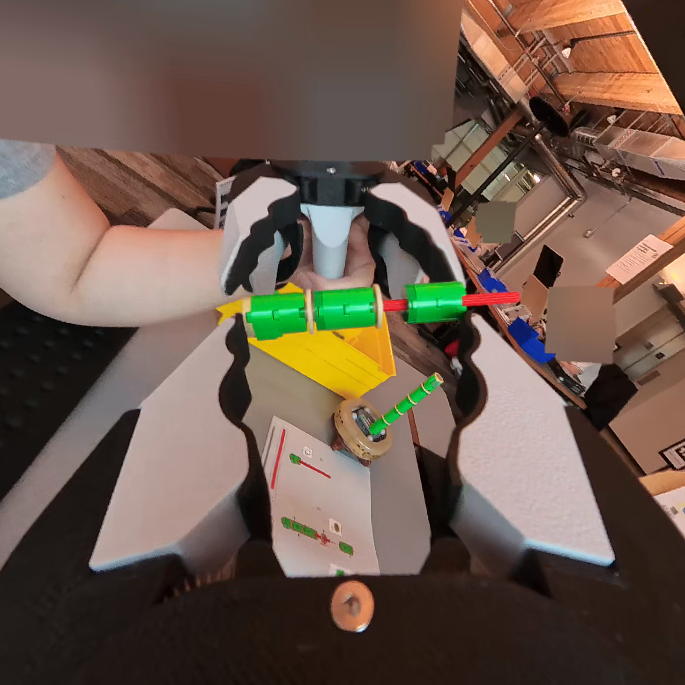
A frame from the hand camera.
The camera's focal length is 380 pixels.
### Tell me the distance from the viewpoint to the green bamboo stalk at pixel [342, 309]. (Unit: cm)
about 14.1cm

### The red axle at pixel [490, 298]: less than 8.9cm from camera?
nope

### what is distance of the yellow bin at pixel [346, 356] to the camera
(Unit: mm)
about 599mm

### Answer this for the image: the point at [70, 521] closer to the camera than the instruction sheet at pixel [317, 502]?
yep

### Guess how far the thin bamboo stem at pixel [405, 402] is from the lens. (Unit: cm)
about 51.6cm

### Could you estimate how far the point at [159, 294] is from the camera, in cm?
about 39.1cm

